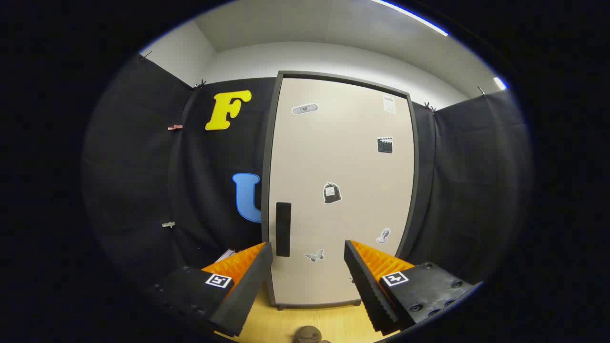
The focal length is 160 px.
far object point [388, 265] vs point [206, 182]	point [206, 182]
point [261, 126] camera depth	81.5 cm
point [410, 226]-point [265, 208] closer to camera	point [265, 208]
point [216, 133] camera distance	78.4 cm
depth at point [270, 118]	31.5 cm
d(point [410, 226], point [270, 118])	115.2 cm
